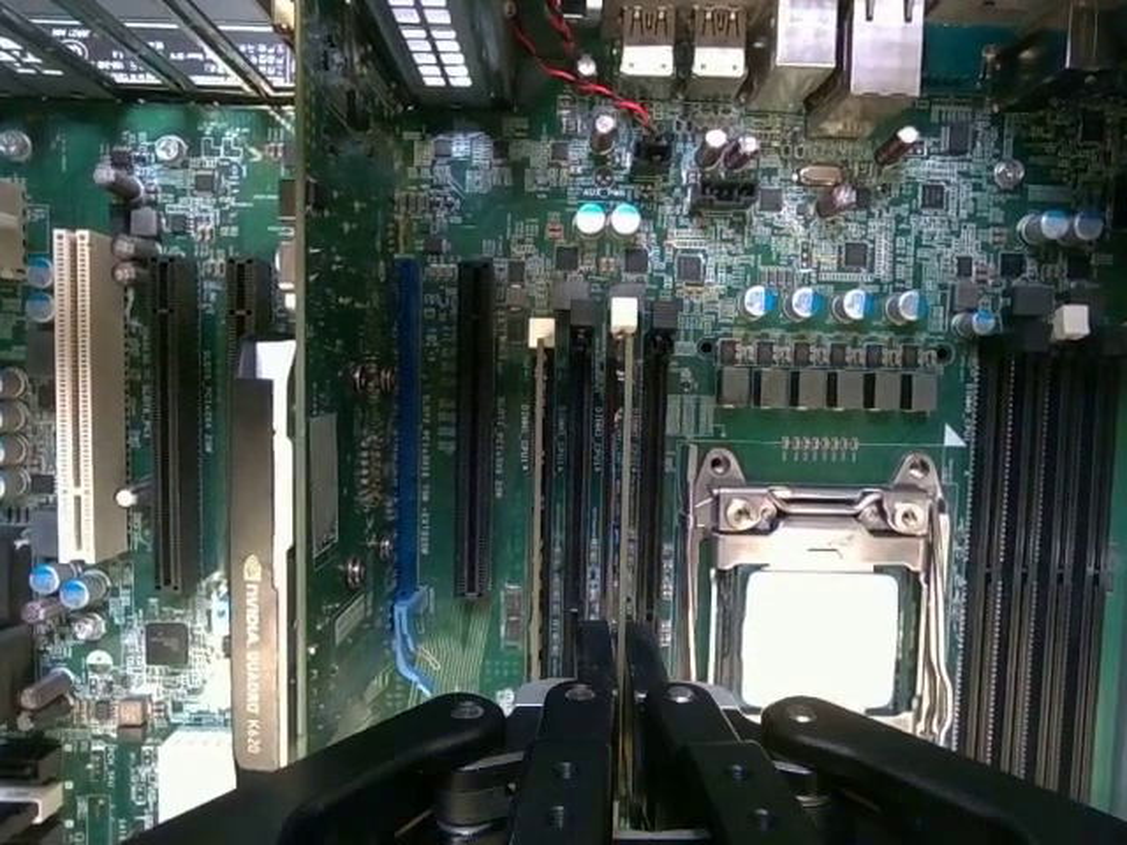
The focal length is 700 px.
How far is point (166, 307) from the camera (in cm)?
18.0
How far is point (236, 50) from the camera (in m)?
0.159
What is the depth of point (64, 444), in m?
0.175
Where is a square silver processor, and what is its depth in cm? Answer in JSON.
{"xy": [819, 634], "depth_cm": 18.9}
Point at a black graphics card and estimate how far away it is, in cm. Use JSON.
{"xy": [266, 564], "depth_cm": 12.3}
